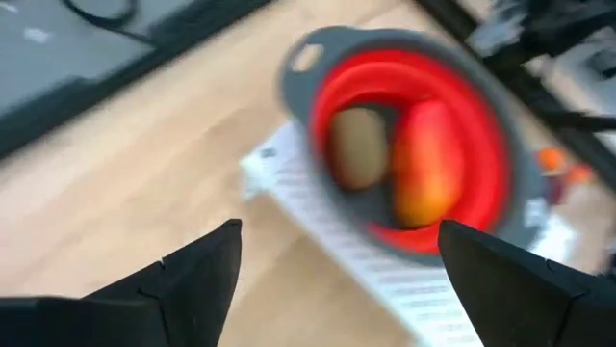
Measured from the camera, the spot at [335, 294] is 400 mm away.
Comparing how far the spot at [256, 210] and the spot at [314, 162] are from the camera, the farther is the spot at [256, 210].
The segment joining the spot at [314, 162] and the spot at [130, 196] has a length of 273 mm.
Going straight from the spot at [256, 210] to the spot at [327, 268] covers 120 mm.
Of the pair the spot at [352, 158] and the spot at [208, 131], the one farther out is the spot at [208, 131].
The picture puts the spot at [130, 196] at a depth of 370 mm.
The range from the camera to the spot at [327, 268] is 409 mm.
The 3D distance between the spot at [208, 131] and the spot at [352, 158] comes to 243 mm.
